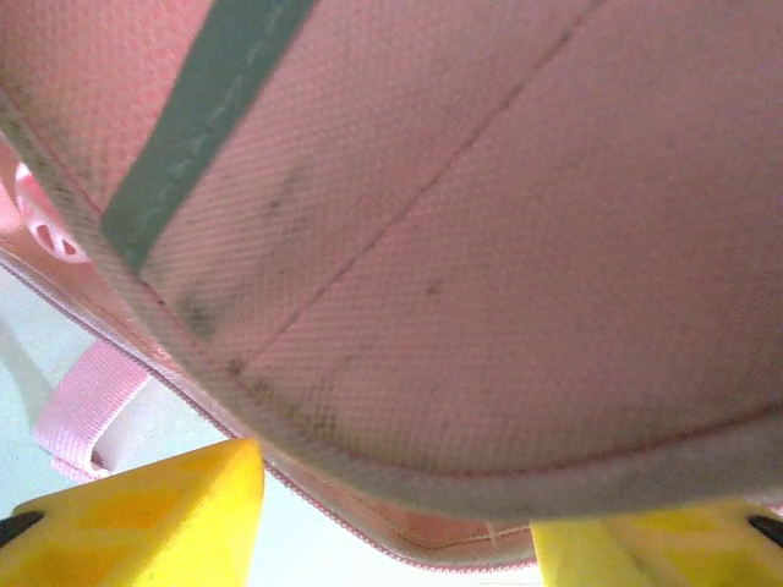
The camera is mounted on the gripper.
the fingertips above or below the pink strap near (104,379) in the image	below
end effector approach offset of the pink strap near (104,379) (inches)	3.1
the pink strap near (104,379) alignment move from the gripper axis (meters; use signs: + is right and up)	-0.112, -0.040
